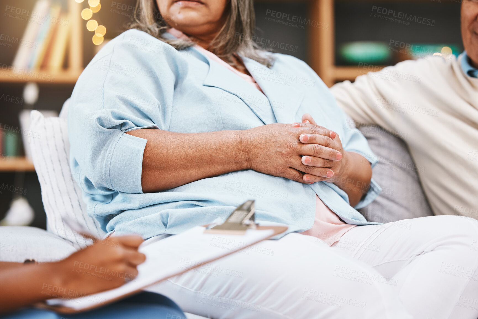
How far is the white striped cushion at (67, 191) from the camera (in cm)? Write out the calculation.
Opposite edges: (34, 110), (81, 247)
Real size ≈ 23.4 cm
Apparent size = √((81 - 34)² + (247 - 110)²) = 145 px
Focal length ≈ 1070 px
Distance from the camera = focal length · real size / apparent size = 1070 · 23.4 / 145 = 172.7 cm
